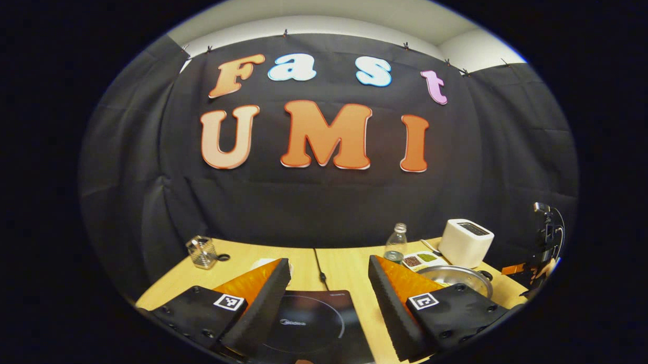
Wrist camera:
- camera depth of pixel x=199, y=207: 68.7 centimeters
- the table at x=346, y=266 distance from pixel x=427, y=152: 65.7 centimeters
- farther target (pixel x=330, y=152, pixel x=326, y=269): Pixel x=330, y=152
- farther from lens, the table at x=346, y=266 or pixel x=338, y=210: Pixel x=338, y=210
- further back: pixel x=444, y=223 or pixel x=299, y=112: Pixel x=444, y=223
